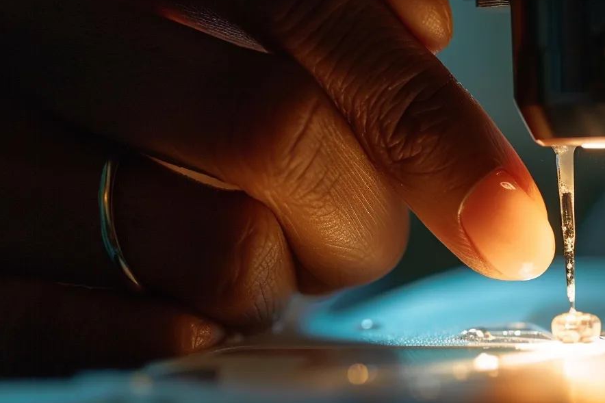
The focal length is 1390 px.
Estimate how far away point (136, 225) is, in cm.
21.3
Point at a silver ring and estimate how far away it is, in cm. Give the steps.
Location: (109, 223)
Endpoints: (105, 162), (132, 289)
Size in the image = sqrt((132 - 105)^2 + (289 - 162)^2) = 130 px
Physical size ≈ 2.0 cm
Depth = focal length * physical size / size in the image = 1390 * 2.0 / 130 = 21.4 cm
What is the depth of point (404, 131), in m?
0.190
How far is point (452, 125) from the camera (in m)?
0.187
